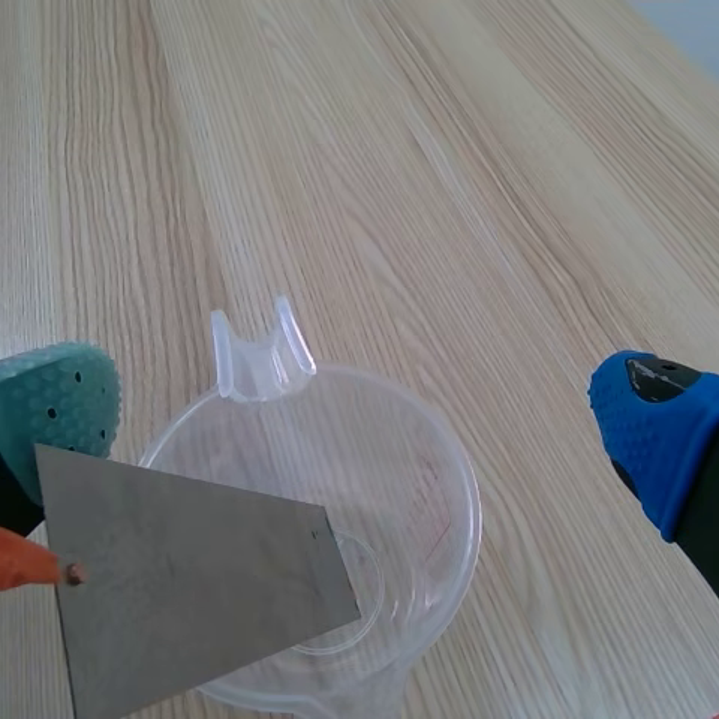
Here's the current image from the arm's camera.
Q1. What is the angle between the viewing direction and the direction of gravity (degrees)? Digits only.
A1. 33

